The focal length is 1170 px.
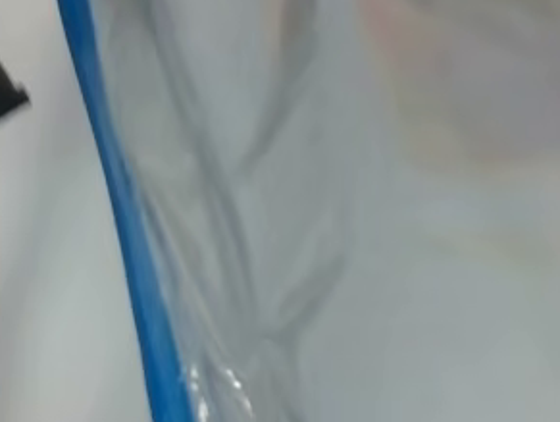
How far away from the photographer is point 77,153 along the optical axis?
1.649 feet

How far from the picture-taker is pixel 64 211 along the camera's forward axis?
0.503 m

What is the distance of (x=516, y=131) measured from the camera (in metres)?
0.270

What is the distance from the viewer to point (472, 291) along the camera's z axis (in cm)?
27.1

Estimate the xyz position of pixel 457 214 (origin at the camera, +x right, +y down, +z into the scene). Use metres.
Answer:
(0.042, 0.001, 0.279)

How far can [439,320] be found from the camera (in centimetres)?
27.6

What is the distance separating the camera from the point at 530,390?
25.4 centimetres

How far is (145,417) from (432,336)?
0.161 meters

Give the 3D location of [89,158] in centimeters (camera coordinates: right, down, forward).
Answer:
(-8.0, -2.2, 49.2)

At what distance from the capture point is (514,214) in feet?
0.873

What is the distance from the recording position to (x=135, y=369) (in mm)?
421

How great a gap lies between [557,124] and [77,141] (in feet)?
0.936

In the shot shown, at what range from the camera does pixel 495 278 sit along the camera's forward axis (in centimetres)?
26.7

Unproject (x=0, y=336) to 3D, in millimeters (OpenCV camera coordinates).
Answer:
(-126, 56, 528)
